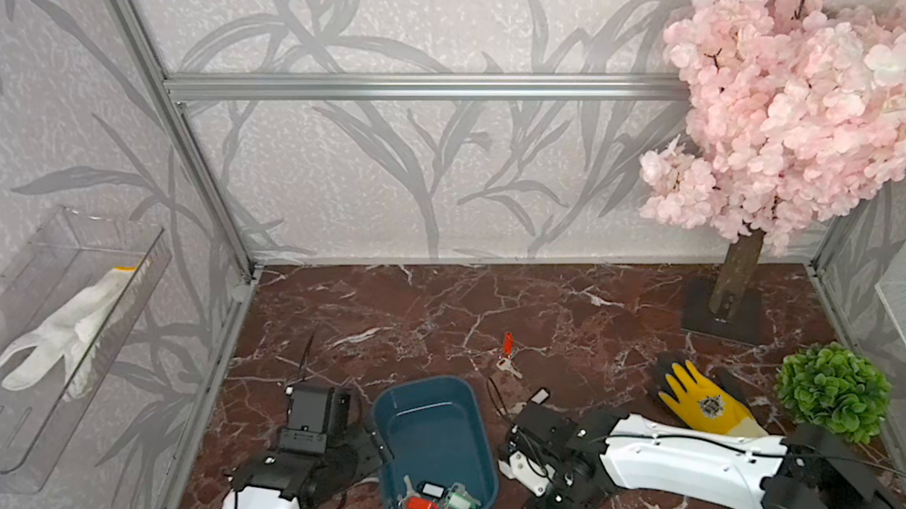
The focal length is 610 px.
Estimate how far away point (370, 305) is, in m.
1.169
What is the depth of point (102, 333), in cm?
66.5
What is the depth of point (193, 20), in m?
0.897
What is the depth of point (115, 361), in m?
0.694
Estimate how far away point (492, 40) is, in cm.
93.3
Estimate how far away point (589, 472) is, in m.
0.642
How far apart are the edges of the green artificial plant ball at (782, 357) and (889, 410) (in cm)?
15.8
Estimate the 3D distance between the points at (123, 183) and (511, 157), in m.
0.615
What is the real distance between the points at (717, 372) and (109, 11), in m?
1.084
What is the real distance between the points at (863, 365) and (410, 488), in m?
0.704
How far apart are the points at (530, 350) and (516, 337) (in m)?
0.039
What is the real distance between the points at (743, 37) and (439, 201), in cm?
63.6
